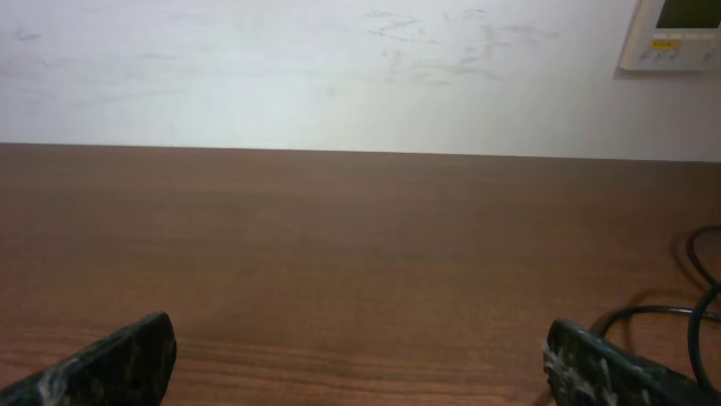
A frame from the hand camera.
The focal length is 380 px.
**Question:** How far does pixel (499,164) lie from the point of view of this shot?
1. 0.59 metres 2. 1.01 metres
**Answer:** 1. 0.59 metres

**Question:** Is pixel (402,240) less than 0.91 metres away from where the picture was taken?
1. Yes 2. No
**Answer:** 1. Yes

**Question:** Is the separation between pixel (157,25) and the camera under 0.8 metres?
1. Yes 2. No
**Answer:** 1. Yes

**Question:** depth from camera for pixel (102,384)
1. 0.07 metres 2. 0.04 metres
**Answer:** 1. 0.07 metres

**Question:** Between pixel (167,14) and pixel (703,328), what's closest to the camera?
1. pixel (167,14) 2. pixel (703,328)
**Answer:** 2. pixel (703,328)

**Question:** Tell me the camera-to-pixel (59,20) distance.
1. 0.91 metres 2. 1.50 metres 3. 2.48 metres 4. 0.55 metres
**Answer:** 4. 0.55 metres

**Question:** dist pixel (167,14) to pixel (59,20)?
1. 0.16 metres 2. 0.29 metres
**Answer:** 1. 0.16 metres

